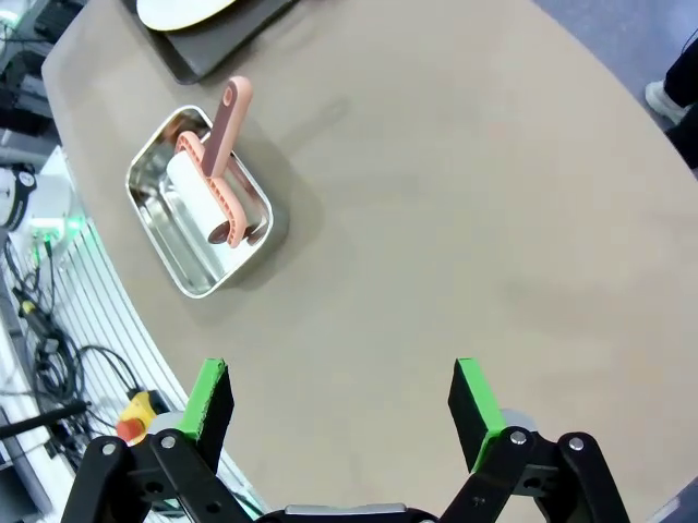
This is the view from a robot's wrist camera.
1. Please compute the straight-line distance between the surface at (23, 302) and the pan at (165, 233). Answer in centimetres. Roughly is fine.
It's about 65cm.
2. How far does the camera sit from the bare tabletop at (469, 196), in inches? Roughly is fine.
14in, roughly.
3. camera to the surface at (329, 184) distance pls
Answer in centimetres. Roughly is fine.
38cm or so.
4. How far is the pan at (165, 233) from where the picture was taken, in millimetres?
That's 400mm.
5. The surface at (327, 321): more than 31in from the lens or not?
no
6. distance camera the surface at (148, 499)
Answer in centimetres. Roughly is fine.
Close to 8cm.
